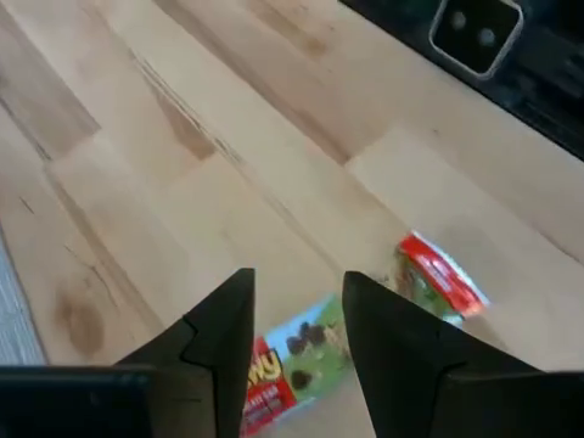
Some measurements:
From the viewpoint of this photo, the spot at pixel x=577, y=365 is 171 millimetres away.
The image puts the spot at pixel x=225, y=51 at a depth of 271 millimetres.
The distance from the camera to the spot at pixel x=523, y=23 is 198 millimetres.
